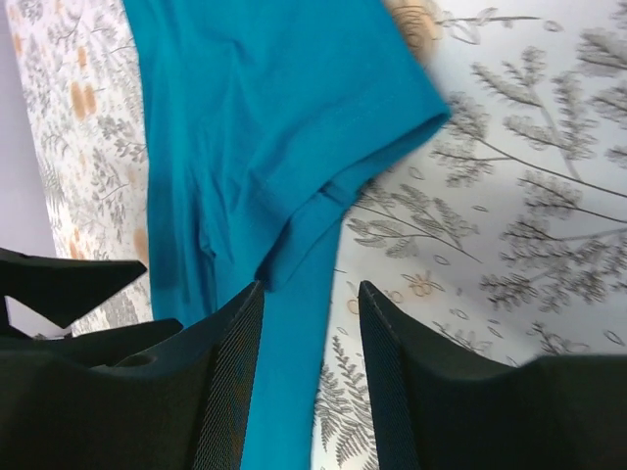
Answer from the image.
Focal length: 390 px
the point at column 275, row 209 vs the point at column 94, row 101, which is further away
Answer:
The point at column 94, row 101.
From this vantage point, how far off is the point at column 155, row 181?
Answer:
Around 30.2 cm.
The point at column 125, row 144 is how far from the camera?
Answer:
Around 34.9 cm.
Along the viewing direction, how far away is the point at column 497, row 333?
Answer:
Around 14.8 cm.
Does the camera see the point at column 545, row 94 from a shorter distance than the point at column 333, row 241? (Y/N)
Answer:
Y.
